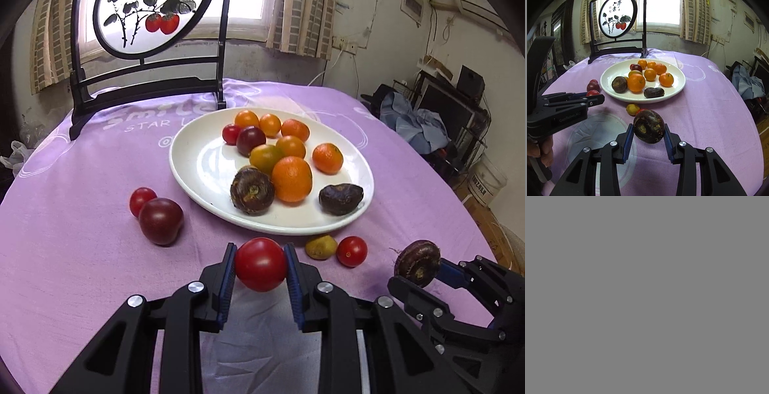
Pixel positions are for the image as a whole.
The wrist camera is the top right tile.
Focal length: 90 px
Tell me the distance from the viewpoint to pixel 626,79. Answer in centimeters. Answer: 24.5 cm, roughly.
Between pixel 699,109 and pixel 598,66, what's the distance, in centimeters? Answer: The distance is about 44.8 cm.
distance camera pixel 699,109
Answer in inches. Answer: Somewhere near 8.1 in.
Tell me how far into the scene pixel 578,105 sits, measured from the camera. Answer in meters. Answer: Roughly 0.085 m from the viewpoint.
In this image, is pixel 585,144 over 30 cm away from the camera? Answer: no
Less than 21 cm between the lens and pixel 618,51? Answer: no
